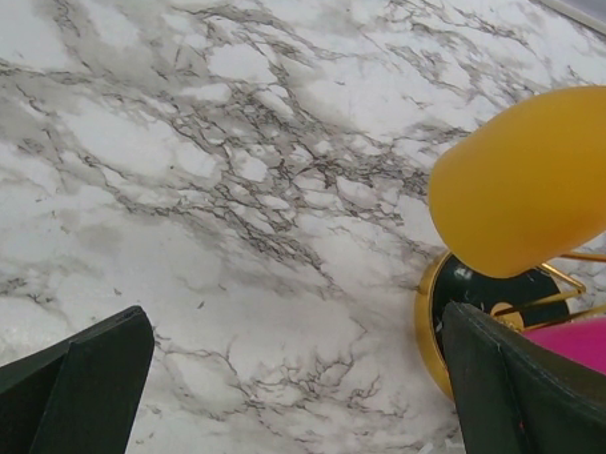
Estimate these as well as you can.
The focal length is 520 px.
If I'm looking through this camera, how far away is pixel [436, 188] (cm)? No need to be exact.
Close to 27 cm.
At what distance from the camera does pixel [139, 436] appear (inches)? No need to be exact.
Looks like 13 in.
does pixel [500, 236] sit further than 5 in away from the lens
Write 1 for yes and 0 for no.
1
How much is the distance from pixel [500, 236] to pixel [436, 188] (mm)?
They're about 50 mm apart.
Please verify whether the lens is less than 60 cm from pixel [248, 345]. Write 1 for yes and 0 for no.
1
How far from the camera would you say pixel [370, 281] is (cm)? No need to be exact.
It's roughly 42 cm from the lens.
